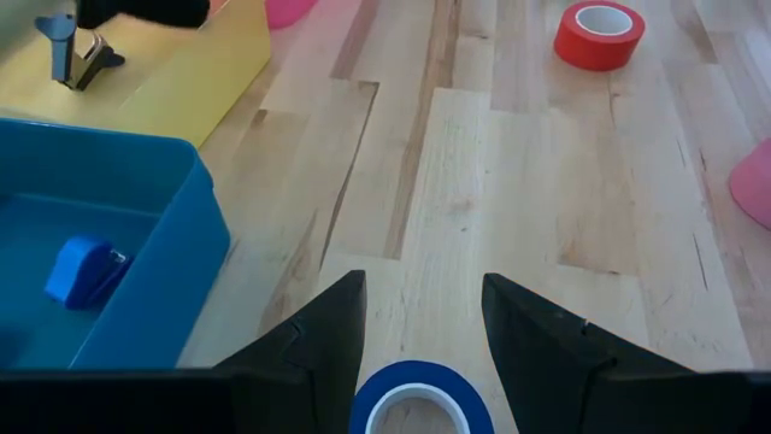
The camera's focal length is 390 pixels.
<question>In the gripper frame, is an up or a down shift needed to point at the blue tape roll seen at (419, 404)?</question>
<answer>Down.</answer>
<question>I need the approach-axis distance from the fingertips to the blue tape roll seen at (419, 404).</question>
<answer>4.4 centimetres.</answer>
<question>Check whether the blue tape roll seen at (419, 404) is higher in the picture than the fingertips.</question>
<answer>No.</answer>
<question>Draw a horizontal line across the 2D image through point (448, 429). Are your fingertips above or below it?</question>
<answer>Above.</answer>
